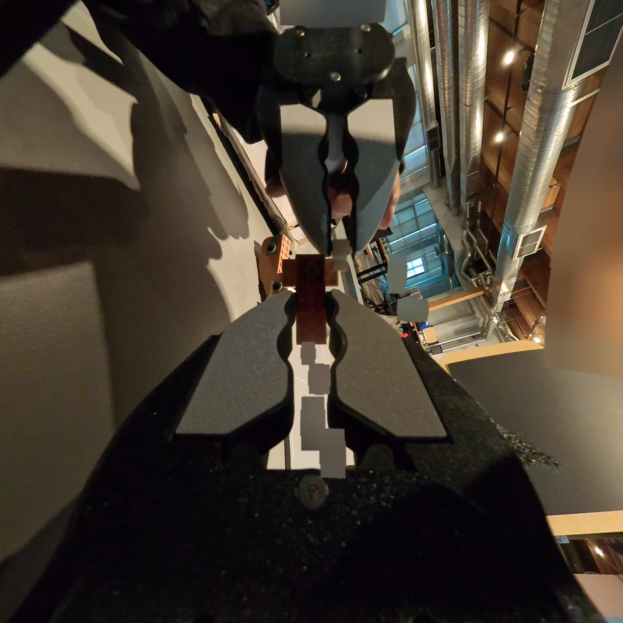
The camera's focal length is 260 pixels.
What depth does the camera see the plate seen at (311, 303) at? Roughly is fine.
14 centimetres
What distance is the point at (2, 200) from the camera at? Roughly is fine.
12 centimetres
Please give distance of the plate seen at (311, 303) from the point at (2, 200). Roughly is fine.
15 centimetres
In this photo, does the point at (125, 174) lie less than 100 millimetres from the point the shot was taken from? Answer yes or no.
no
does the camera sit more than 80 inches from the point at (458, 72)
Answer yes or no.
yes
